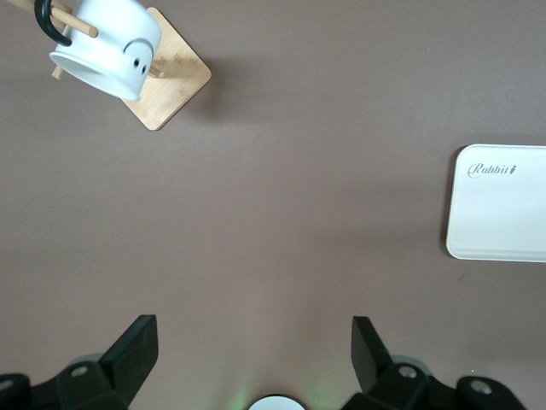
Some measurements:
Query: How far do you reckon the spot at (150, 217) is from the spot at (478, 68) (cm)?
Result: 67.9 centimeters
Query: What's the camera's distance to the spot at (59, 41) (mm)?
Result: 318 millimeters
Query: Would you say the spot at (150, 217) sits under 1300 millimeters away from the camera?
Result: yep
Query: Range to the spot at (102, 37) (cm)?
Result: 32.6 centimeters
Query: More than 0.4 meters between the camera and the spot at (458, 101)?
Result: yep
